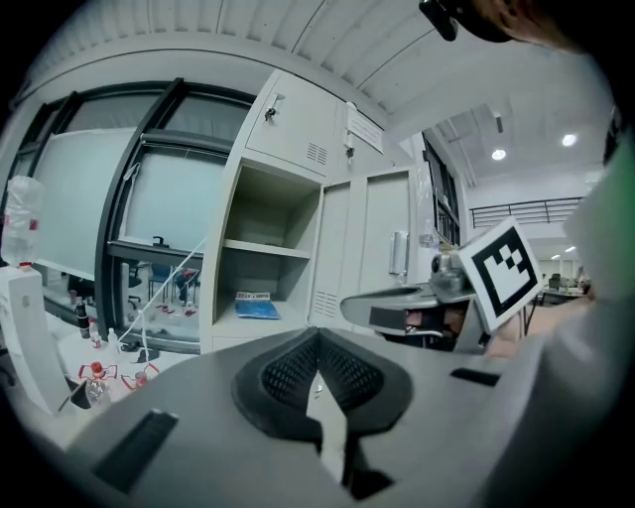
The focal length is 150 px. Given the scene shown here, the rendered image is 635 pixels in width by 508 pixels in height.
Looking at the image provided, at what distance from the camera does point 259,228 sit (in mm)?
736

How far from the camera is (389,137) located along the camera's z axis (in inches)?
25.53

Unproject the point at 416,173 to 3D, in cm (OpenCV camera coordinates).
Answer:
(22.7, -18.7, 28.4)

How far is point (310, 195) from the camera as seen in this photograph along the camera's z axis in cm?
55.0

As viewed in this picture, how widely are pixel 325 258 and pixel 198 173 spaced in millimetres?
1151

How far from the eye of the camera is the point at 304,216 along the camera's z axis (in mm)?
585

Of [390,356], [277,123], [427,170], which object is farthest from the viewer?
[427,170]

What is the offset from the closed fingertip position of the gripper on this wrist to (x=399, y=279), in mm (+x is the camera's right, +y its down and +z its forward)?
(156, -2, 168)

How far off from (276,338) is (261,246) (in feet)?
1.157

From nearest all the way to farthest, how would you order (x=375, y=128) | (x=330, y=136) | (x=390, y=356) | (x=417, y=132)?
(x=390, y=356) < (x=330, y=136) < (x=375, y=128) < (x=417, y=132)

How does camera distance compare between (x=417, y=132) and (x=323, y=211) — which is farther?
(x=417, y=132)

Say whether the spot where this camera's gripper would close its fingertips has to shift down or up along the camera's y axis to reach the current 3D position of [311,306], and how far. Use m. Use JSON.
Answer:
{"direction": "down", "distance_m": 0.098}

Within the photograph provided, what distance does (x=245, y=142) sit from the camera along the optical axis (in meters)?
0.322

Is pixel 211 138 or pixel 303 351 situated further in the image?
pixel 211 138

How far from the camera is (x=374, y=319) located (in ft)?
0.437

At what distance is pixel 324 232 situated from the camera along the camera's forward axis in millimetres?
423

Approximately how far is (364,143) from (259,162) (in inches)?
18.45

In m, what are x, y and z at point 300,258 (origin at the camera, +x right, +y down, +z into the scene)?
(-0.066, 0.017, 0.555)

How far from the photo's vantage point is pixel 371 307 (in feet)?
0.451

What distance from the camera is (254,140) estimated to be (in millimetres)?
334

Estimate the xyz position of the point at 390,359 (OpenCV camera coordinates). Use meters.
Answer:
(0.036, 0.052, 0.060)

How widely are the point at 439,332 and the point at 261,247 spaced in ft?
1.349

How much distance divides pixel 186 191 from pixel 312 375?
4.163 feet

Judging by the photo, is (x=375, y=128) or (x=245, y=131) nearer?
(x=245, y=131)

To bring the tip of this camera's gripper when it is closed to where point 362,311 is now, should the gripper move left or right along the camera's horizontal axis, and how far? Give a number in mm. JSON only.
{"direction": "right", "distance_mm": 38}

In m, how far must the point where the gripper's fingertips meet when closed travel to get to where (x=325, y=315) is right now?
0.299

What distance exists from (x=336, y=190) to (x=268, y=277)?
1.828 feet
